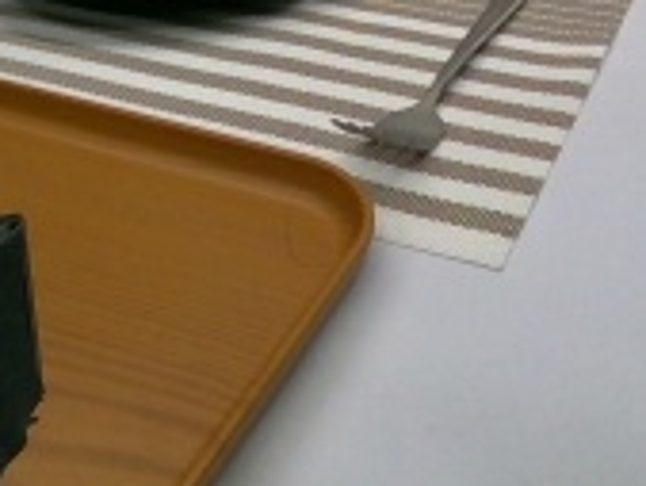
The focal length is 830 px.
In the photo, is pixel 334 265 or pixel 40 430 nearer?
pixel 40 430

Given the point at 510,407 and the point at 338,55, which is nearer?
the point at 510,407

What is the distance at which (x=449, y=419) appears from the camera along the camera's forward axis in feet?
0.635

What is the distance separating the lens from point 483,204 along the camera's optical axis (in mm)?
257

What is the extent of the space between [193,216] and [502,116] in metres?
0.120

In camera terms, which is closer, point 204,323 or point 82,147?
point 204,323

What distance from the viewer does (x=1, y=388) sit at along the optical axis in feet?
0.281

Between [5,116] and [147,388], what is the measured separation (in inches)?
5.84

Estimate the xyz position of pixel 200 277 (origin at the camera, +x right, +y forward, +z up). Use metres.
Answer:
(-0.034, 0.229, -0.009)

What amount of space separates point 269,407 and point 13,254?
0.384 feet

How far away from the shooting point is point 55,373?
20.2 centimetres

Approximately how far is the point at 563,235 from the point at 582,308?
0.031m

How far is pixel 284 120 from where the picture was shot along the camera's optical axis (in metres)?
0.300

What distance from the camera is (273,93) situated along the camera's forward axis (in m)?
0.316

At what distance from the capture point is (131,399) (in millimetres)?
196

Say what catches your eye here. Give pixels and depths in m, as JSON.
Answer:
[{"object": "fork", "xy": [449, 70], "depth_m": 0.316}]

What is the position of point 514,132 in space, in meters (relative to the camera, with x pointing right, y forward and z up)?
(0.067, 0.290, 0.039)

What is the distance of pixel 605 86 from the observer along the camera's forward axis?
31.5 cm
